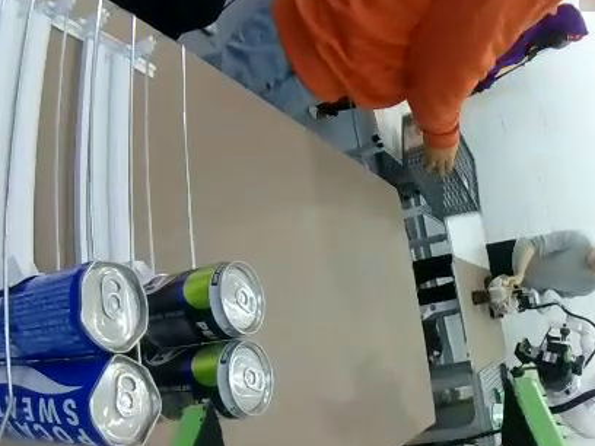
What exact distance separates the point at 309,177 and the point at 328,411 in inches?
15.27

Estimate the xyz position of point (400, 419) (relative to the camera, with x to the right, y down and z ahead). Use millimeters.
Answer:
(203, 395, 996)

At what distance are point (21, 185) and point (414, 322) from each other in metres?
1.013

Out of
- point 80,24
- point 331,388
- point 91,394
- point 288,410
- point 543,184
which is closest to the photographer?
point 91,394

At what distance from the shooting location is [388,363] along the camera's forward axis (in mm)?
1007

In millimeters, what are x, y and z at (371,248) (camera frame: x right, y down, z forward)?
(150, 52, 1071)

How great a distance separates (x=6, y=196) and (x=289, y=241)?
46.1cm

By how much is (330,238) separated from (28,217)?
58.5 cm

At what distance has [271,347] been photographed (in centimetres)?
66.7

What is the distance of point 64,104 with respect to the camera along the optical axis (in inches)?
17.84

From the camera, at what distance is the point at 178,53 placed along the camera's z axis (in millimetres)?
637

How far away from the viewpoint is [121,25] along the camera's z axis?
1.785ft

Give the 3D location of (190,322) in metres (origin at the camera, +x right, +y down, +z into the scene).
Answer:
(-0.078, 0.070, 0.367)

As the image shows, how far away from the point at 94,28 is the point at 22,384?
1.221 feet

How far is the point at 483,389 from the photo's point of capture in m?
2.421

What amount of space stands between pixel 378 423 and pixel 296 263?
356 millimetres

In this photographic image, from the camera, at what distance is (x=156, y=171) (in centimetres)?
55.4

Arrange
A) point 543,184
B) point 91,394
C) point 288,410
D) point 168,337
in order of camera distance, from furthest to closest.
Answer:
point 543,184 → point 288,410 → point 168,337 → point 91,394

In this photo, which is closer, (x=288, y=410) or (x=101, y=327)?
(x=101, y=327)

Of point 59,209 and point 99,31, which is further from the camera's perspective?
point 99,31

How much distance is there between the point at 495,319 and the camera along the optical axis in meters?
2.934

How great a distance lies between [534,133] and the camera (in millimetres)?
4314

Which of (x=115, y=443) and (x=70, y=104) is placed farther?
(x=70, y=104)
